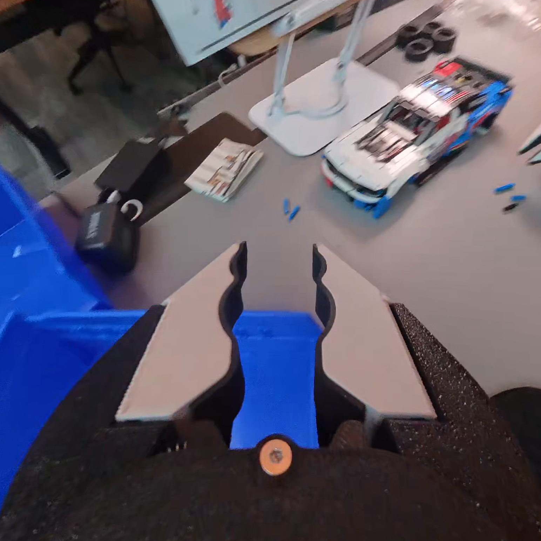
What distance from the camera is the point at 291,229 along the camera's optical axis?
38.9 centimetres

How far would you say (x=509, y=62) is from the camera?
46.2 centimetres

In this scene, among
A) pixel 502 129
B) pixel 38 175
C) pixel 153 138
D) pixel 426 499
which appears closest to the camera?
pixel 426 499

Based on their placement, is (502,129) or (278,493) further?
(502,129)

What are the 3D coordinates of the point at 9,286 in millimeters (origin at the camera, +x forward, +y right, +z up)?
(424, -368, -23)

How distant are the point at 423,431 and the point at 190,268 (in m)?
0.362

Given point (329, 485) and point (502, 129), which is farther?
point (502, 129)

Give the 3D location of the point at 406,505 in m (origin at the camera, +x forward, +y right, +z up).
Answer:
(0.044, 0.022, -0.038)

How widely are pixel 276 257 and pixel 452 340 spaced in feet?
0.735

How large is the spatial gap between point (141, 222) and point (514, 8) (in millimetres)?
727

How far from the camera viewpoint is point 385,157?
0.354 meters

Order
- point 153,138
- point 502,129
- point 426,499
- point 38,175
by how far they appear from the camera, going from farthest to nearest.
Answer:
point 38,175, point 153,138, point 502,129, point 426,499

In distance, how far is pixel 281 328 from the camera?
25.2 cm

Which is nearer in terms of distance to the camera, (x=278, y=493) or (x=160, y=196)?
(x=278, y=493)

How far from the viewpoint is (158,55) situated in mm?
2075

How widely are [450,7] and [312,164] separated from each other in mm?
472

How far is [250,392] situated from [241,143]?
1.280 ft

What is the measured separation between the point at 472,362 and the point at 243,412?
0.791 ft

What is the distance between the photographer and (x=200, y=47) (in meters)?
0.303

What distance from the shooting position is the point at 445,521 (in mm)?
42

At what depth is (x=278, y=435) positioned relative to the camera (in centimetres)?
24.0

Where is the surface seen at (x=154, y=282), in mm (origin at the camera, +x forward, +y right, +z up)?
(389, -154, -17)

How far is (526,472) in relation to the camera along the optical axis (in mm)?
50
